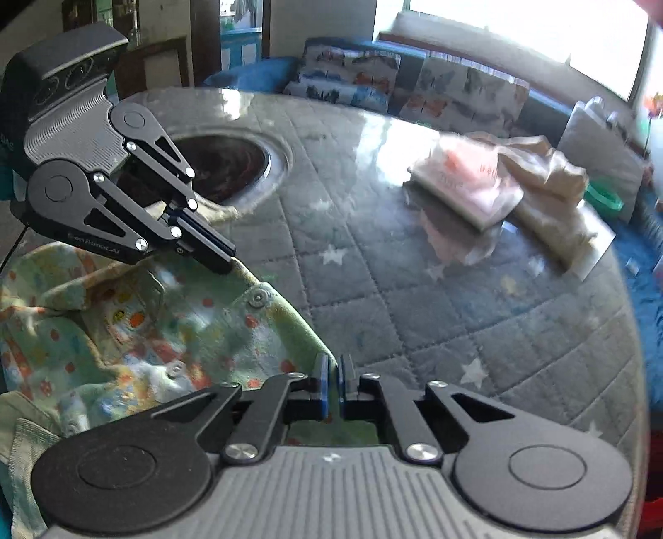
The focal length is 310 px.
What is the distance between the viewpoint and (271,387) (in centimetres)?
9.0

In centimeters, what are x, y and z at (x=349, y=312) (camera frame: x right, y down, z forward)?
(1.2, 1.8, 21.9)

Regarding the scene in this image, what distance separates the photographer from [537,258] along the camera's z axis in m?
0.28

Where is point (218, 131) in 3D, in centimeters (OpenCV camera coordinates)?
(-18.2, -24.9, 42.3)

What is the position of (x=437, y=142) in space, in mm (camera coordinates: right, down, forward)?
(126, -173, 326)

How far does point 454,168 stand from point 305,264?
7.85 inches

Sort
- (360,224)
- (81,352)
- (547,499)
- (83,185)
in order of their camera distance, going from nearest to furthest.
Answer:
(547,499) < (83,185) < (81,352) < (360,224)

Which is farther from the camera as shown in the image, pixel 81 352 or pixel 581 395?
pixel 581 395

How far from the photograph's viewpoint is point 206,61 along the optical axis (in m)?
2.12

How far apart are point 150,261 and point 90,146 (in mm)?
98

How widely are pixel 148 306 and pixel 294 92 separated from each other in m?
1.73

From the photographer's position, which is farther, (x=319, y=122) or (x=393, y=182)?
(x=319, y=122)

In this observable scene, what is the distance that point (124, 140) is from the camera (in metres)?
0.16

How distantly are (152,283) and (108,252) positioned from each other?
0.200ft

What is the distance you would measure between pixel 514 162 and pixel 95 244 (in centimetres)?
45.6

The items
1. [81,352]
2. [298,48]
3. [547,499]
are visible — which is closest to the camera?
[547,499]

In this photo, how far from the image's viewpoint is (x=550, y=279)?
26.2 cm

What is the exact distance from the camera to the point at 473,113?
1341 mm

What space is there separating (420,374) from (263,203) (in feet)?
0.71

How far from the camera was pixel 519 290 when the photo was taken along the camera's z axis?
249 millimetres

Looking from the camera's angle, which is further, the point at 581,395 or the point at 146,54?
the point at 146,54

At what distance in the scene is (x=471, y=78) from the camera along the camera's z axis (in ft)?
4.12

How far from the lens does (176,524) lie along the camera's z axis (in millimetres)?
32
